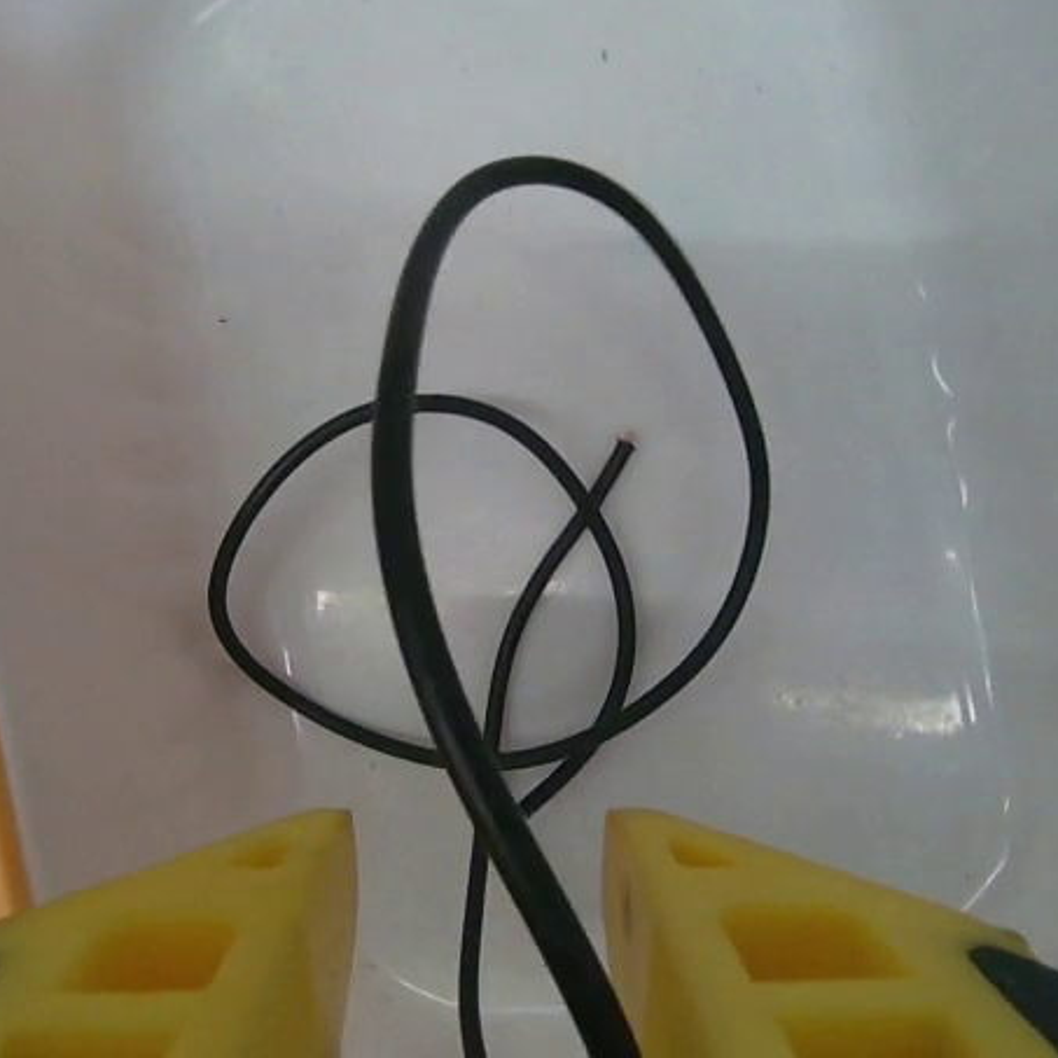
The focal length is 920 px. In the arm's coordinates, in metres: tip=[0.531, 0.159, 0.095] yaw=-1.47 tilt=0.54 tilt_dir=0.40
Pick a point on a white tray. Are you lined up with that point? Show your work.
White tray: at (928, 157)
Where the gripper would land: (549, 727)
Error right in the picture ≈ 0.066 m
Error up in the picture ≈ 0.098 m
Picture right, in the arm's axes = (cos(yaw), sin(yaw)) = (cos(-1.47), sin(-1.47)) = (0.101, -0.995)
Picture up, in the arm's axes = (-sin(yaw), cos(yaw)) = (0.995, 0.101)
Move = error right · picture right + error up · picture up = 0.066 · (0.101, -0.995) + 0.098 · (0.995, 0.101) = (0.104, -0.056) m
Target = tip + move = (0.531, 0.159) + (0.104, -0.056) = (0.635, 0.103) m
Distance to move = √(0.104² + (-0.056)²) = 0.118 m
Lined up (within 0.02 m)? 0.118 ≥ 0.02, so no
